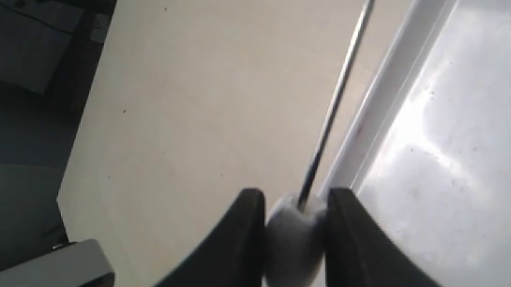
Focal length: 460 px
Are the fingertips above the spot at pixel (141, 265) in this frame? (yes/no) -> yes
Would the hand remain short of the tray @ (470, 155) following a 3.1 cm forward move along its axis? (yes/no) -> yes
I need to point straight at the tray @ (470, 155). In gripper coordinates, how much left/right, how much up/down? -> right: 3.0 in, down: 0.8 in
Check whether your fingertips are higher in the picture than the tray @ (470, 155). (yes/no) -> no
